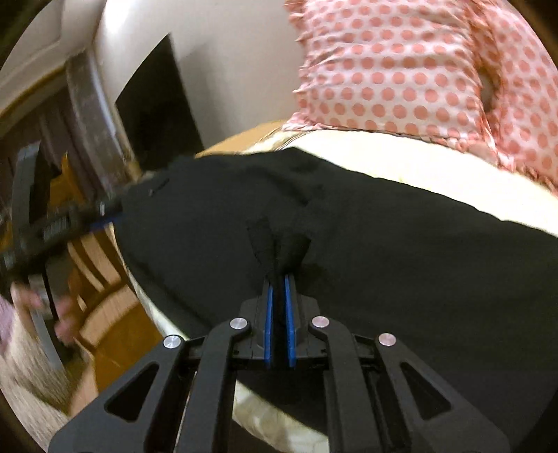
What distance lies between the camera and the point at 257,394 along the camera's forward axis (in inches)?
3.69

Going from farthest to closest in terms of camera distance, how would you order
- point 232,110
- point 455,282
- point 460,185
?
point 232,110, point 460,185, point 455,282

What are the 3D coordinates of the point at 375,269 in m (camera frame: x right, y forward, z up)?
(0.067, 0.137, -0.029)

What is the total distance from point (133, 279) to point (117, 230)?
11.3 cm

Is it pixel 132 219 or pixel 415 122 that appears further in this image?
pixel 415 122

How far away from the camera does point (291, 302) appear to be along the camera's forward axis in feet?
0.304

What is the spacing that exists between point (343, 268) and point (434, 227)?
9.0cm

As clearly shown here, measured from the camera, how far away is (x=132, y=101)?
0.973 meters

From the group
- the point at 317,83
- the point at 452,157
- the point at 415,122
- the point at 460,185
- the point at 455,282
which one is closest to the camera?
the point at 455,282

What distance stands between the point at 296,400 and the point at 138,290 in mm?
189

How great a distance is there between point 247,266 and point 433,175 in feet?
0.841

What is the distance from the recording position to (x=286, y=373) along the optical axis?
0.326 feet

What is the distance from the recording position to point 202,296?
15.0 cm

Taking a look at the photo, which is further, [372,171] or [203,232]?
[372,171]

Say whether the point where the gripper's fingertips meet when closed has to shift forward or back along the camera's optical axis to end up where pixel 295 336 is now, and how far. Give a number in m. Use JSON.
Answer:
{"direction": "back", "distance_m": 0.057}

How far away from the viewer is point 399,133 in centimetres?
36.0

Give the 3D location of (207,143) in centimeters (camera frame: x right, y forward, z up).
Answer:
(-37.8, 104.1, 44.5)

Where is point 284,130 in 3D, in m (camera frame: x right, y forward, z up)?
(0.014, 0.510, 0.244)

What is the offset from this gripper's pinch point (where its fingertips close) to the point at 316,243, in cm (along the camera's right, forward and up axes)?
(2.9, 4.2, 2.3)

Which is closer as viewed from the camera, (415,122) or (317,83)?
(415,122)

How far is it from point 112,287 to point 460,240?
0.796 metres

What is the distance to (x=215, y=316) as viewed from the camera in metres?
0.136

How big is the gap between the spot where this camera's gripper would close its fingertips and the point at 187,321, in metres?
0.074

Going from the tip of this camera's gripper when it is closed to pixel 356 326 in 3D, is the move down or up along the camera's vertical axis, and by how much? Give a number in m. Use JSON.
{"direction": "down", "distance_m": 0.022}

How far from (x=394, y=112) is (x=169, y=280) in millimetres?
451

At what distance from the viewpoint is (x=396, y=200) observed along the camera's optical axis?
180 mm

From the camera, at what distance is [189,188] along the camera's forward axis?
0.962 feet
